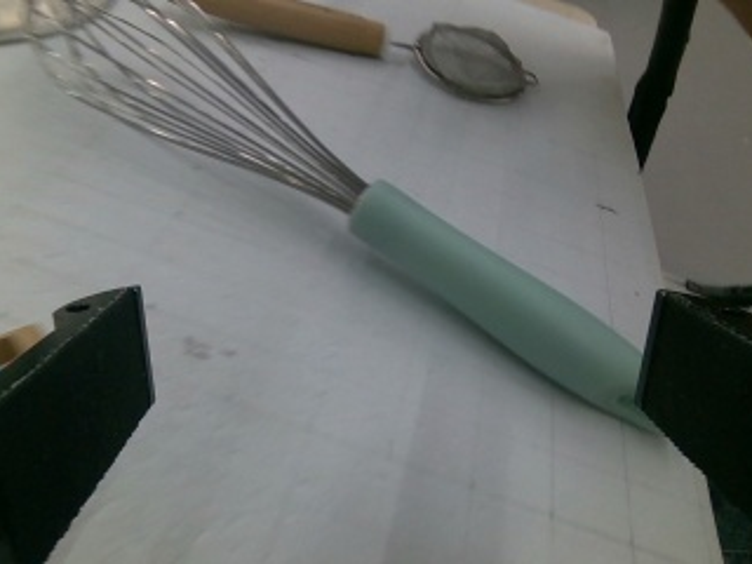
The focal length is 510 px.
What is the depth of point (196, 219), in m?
0.187
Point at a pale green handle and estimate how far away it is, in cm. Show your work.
Position in the image: (560, 337)
Edge pixels: (493, 334), (532, 275)
Size in the image = sqrt((532 - 493)**2 + (334 - 275)**2) = 71 px
Real size ~ 2.3 cm
Distance from the camera = focal length * real size / size in the image = 510 * 2.3 / 71 = 16.5 cm
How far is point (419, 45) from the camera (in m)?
0.298
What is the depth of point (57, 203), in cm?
17.9
